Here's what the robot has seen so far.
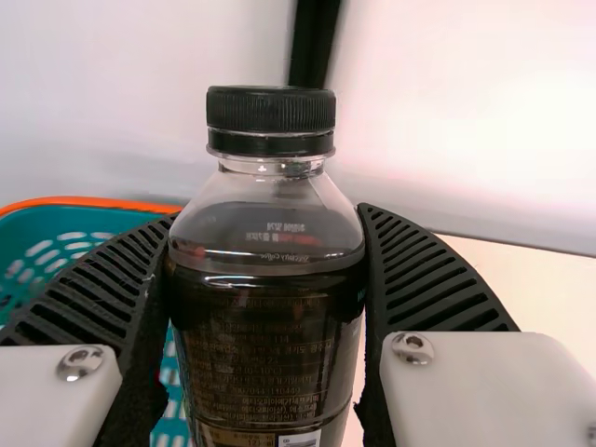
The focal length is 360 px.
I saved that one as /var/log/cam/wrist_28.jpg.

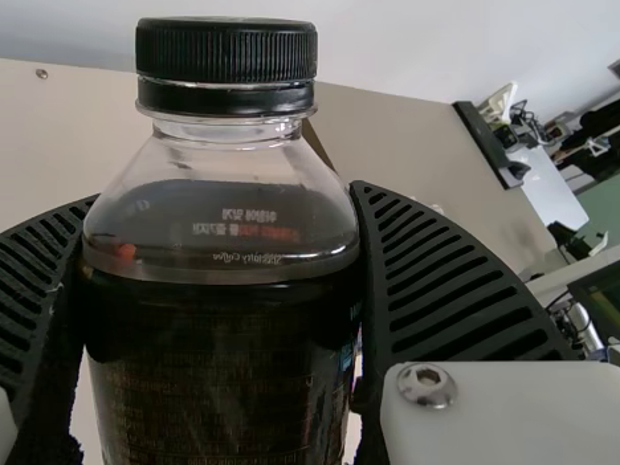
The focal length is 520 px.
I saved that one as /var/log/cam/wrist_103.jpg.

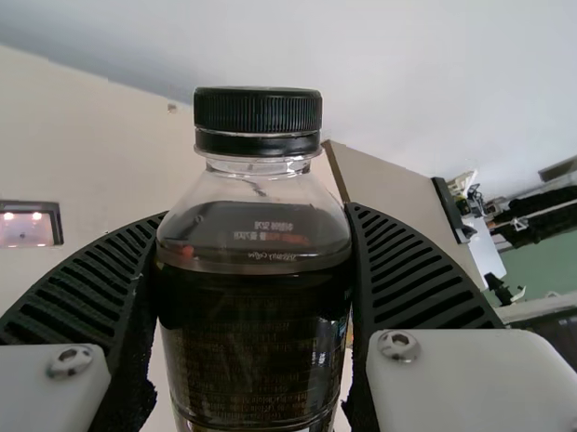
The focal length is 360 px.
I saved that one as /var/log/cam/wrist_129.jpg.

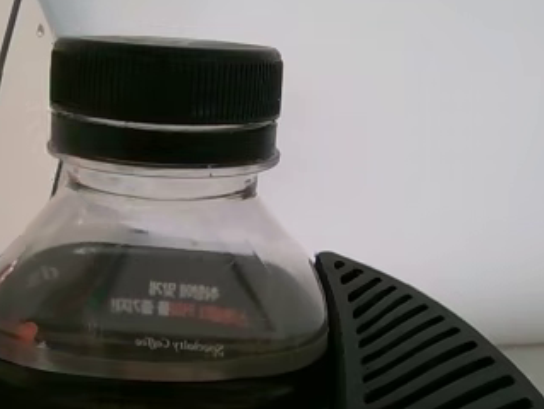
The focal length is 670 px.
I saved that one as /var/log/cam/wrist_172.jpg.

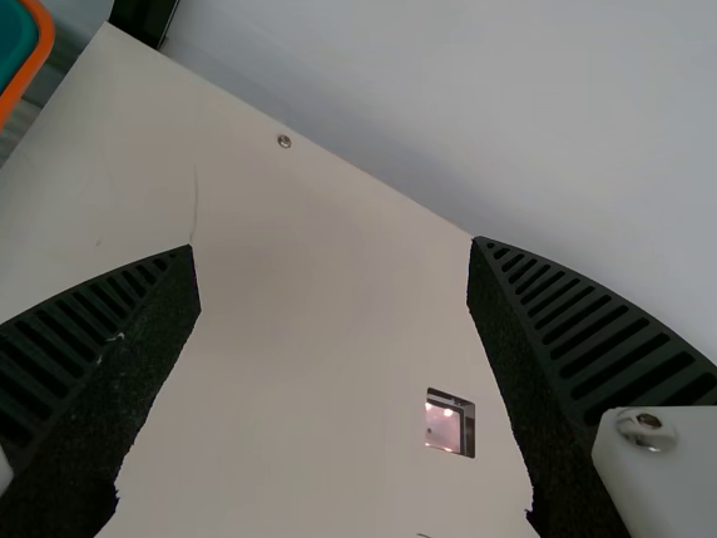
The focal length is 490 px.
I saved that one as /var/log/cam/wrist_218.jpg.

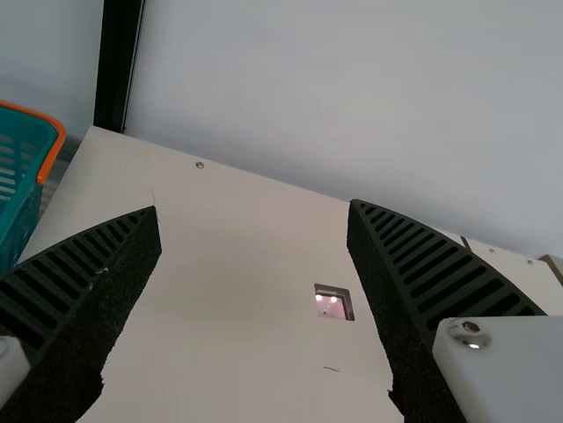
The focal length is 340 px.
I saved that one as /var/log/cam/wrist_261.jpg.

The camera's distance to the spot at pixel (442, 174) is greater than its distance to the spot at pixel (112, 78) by 0.224 metres.
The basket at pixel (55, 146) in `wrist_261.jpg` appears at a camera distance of 0.389 metres.
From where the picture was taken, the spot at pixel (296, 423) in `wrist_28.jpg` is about 0.102 metres away.
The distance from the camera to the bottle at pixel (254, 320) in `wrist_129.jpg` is 0.092 metres.
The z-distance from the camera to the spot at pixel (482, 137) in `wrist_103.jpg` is 1.715 metres.
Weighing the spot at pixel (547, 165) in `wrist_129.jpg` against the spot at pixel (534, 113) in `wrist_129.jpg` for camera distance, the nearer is the spot at pixel (534, 113) in `wrist_129.jpg`.
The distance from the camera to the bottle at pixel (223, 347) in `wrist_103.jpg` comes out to 0.093 metres.
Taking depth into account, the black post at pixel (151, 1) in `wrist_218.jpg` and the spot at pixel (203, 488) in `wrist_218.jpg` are 0.360 metres apart.
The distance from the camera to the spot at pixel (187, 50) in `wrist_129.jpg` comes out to 0.571 metres.
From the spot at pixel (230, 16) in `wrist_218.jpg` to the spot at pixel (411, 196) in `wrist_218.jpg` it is 0.279 metres.
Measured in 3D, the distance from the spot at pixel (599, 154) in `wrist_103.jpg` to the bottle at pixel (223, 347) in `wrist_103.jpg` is 3.161 metres.
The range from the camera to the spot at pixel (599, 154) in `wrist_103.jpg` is 2.818 metres.
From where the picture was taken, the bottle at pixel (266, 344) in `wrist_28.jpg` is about 0.092 metres away.
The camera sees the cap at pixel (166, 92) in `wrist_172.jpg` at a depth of 0.098 metres.
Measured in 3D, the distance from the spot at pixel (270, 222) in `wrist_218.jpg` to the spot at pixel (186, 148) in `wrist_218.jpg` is 0.089 metres.
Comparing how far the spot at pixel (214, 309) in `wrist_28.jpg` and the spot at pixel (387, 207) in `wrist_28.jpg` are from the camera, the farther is the spot at pixel (387, 207) in `wrist_28.jpg`.
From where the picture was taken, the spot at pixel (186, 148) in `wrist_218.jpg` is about 0.396 metres away.
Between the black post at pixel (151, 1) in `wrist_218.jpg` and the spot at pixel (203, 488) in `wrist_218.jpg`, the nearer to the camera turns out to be the spot at pixel (203, 488) in `wrist_218.jpg`.
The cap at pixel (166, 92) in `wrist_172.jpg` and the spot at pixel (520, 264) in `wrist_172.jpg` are 1.125 metres apart.
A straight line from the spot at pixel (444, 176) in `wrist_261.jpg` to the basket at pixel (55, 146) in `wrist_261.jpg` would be 0.667 metres long.
